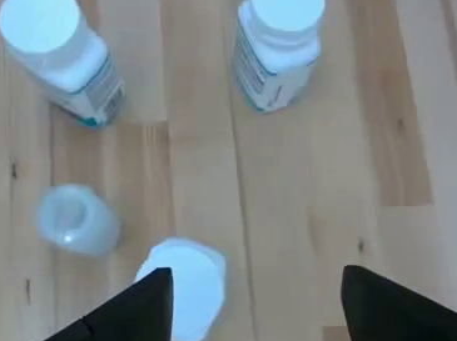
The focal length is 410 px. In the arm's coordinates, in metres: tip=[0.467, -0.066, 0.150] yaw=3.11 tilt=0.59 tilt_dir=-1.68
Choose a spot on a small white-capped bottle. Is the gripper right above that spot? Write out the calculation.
Small white-capped bottle: pixel (185, 286)
Spot straight below the gripper: (224, 302)
Offset right in the image ≈ -0.022 m
Offset up in the image ≈ 0.004 m
Image right, in the arm's axes = (cos(yaw), sin(yaw)) = (cos(3.11), sin(3.11)) = (-1.000, 0.032)
Image up, in the arm's axes = (-sin(yaw), cos(yaw)) = (-0.032, -1.000)
Move = offset right × image right + offset up × image up = -0.022 × (-1.000, 0.032) + 0.004 × (-0.032, -1.000) = (0.022, -0.005) m
Target = tip + move = (0.467, -0.066) + (0.022, -0.005) = (0.489, -0.071) m
Length of the move = √(0.022² + (-0.005)²) = 0.023 m
Lined up (within 0.02 m)? 0.023 ≥ 0.02, so no
